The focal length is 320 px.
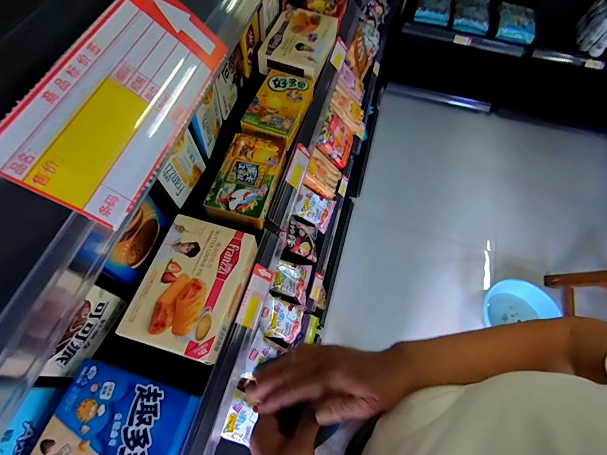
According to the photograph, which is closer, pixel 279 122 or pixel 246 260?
pixel 246 260

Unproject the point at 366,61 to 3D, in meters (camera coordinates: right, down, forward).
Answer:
(0.302, -0.802, 1.532)

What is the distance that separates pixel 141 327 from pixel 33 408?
0.133 meters

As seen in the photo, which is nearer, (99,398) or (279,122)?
(99,398)

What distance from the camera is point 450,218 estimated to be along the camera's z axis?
201.1 cm

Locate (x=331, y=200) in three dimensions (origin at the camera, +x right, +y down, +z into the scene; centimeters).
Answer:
(10.5, -10.1, 120.0)

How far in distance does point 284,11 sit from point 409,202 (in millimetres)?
1640

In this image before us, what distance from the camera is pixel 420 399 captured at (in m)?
0.332

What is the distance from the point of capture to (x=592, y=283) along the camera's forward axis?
1379 millimetres

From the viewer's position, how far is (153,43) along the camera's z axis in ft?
0.387

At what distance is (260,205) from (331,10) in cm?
53.2

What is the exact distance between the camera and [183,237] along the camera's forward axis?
44.4 centimetres

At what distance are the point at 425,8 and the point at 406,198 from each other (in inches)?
43.28

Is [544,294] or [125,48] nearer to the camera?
[125,48]

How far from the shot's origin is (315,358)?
14.06 inches

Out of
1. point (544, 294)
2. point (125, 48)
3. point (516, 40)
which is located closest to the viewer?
point (125, 48)

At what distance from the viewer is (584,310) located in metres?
1.501

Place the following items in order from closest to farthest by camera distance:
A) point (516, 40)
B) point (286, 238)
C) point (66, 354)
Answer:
1. point (66, 354)
2. point (286, 238)
3. point (516, 40)

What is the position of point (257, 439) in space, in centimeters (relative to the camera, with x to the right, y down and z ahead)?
(-4.5, 21.2, 31.6)

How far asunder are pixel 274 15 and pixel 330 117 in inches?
20.85

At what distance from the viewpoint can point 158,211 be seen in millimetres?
453

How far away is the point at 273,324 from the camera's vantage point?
93.4 centimetres

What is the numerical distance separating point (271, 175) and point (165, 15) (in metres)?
0.390
